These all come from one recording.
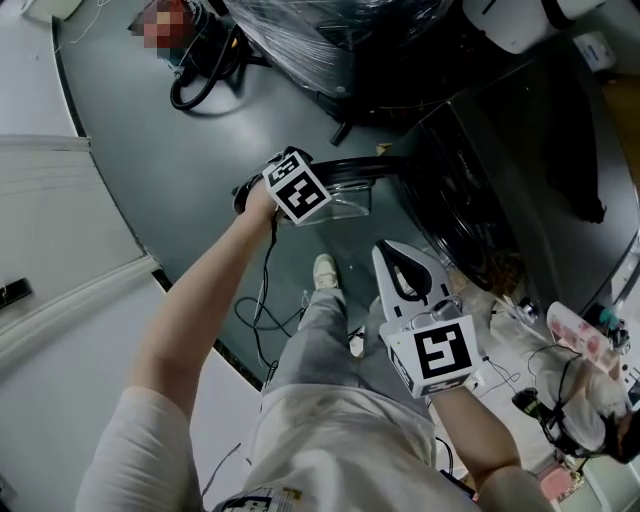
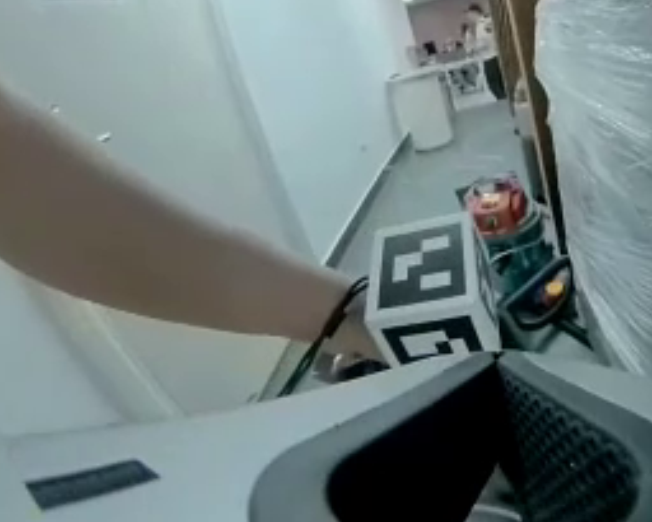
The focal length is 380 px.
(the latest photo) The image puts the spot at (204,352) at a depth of 52.9 inches.
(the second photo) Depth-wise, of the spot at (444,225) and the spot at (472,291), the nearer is the spot at (472,291).
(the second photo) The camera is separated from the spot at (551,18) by 21.8 inches.
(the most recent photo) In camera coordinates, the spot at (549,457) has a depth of 3.2 inches.
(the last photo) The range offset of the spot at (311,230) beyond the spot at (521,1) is 42.8 inches.
